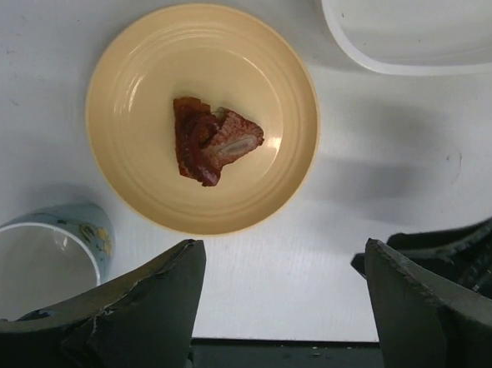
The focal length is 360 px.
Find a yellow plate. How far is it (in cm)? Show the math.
Location: (198, 50)
Edges: (132, 25), (273, 212)
Apparent size = sqrt((273 - 132)^2 + (212 - 25)^2) = 234 px
Real size ≈ 19.6 cm
Depth = focal length * real size / apparent size = 360 * 19.6 / 234 = 30.2 cm
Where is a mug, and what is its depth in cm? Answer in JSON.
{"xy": [40, 260], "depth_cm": 30.8}
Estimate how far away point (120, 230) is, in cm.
34.9
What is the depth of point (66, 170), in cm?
32.5
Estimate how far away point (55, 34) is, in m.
0.298
